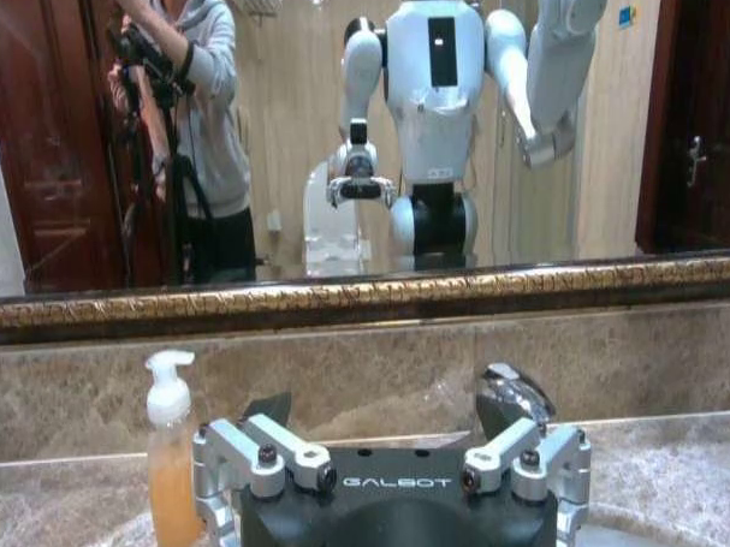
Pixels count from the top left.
- Can you estimate how far the soap bottle located at <171, 457> is from the surface at <17, 338>?
- Taking depth into account, the surface at <17, 338> and the soap bottle located at <171, 457> are 25.0 cm apart.
- Which is nearer to us in this shot, the soap bottle located at <171, 457> or the surface at <244, 223>?
- Between the soap bottle located at <171, 457> and the surface at <244, 223>, the lens is nearest to the soap bottle located at <171, 457>.
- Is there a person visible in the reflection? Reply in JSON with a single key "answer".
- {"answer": "yes"}
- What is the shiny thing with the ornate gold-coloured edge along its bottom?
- It is a large wall mirror in a decorative frame.
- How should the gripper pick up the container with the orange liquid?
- Grip it gently around the body, keep it upright, and avoid pressing down on the white pump.
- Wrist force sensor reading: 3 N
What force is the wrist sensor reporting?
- The wrist force sensor is reporting 3 N.
- How far does the camera sit from the surface at <605, 143>?
- The depth of the surface at <605, 143> is 190.7 cm.
